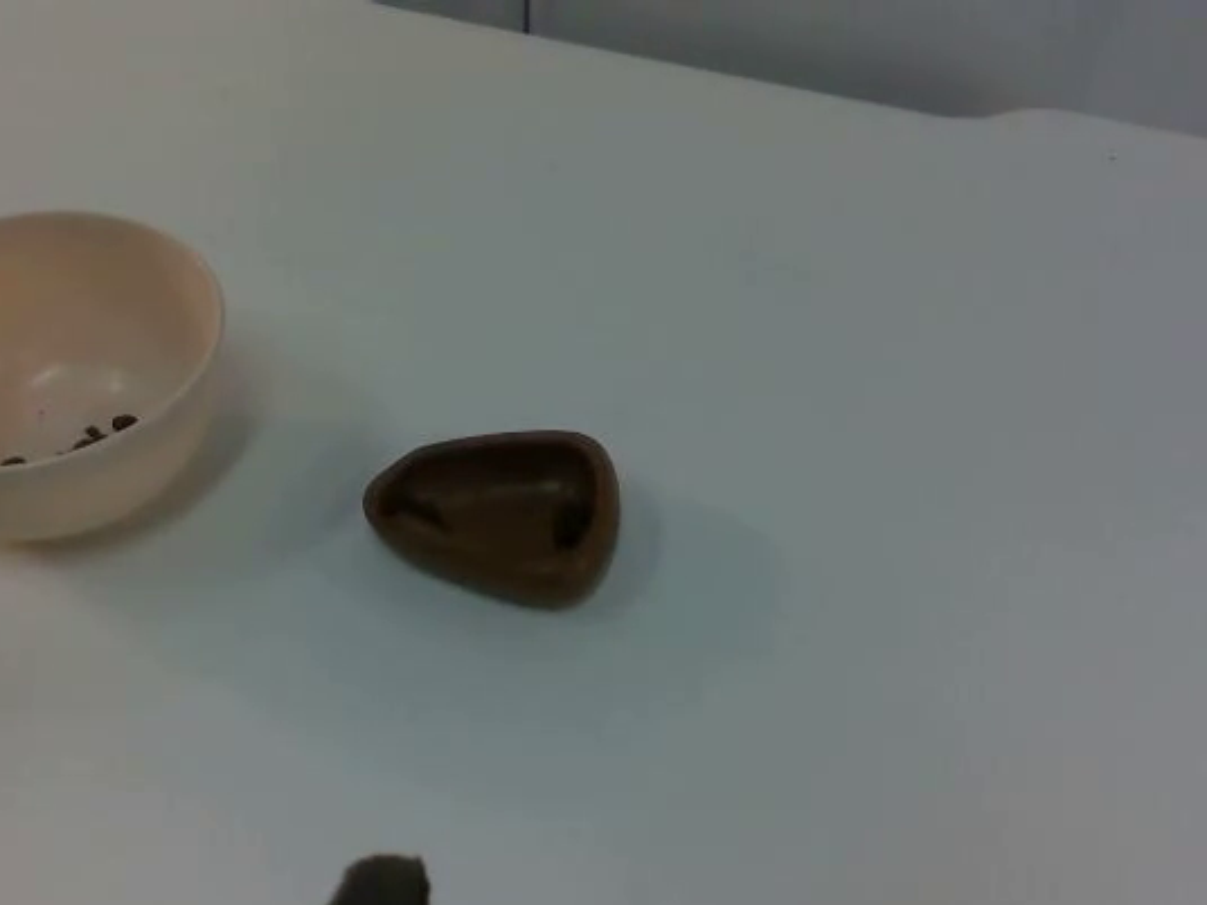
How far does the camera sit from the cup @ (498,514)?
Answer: 515 millimetres
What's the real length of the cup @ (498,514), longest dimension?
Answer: 94 millimetres
